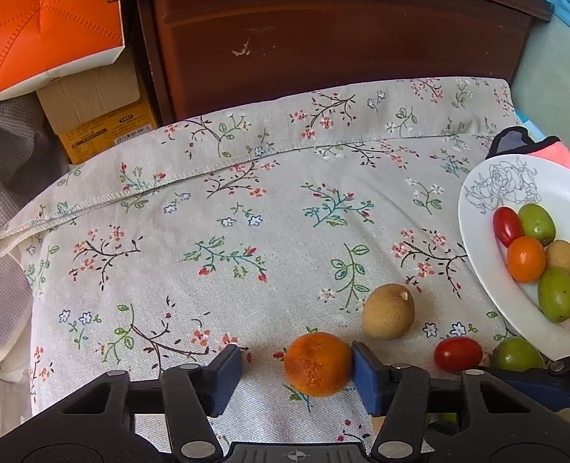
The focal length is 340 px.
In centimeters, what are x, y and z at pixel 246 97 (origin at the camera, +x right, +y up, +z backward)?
(-3.4, 11.9, -28.1)

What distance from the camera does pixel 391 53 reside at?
0.29 m

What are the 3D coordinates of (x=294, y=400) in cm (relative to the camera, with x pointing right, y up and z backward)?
(0.4, -8.1, -14.7)

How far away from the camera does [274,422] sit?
0.14 meters

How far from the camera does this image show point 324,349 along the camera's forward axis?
0.13 meters

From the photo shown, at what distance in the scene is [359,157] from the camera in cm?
27.0

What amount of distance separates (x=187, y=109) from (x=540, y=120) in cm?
44.7

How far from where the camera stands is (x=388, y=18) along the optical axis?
256 mm

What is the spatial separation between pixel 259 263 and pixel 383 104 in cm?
19.3

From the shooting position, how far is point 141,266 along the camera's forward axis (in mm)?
200

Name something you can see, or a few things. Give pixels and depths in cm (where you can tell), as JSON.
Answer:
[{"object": "brown round fruit", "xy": [389, 311], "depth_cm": 15.0}, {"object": "white plate", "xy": [568, 194], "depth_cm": 22.4}, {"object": "cherry tomato", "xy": [458, 354], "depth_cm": 14.3}, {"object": "cardboard box", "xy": [95, 108], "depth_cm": 33.5}, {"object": "floral cloth", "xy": [253, 212], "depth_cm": 22.9}, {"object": "orange box", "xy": [45, 27]}]

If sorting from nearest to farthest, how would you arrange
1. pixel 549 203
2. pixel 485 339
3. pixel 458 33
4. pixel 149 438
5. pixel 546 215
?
pixel 149 438 → pixel 485 339 → pixel 546 215 → pixel 549 203 → pixel 458 33

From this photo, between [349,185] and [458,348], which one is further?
[349,185]

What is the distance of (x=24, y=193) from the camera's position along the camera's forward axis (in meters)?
0.33

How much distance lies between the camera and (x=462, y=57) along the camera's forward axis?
0.31 meters

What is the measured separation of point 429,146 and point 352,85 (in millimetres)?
91

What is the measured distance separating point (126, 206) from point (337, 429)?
8.30 inches

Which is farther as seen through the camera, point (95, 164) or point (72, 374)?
point (95, 164)
